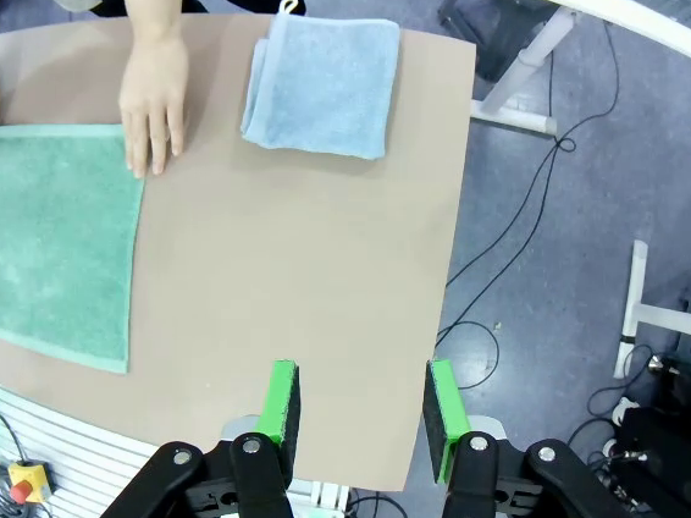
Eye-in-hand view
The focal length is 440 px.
From the viewpoint of this photo, the spot at pixel <54, 150> is 53.9 centimeters away.
Of the spot at pixel <631, 56> and the spot at pixel <247, 501>, the more remote from the camera is the spot at pixel <631, 56>.
Looking at the spot at pixel <156, 21> and the spot at pixel <9, 315>, what sits nearer the lens is the spot at pixel <156, 21>.
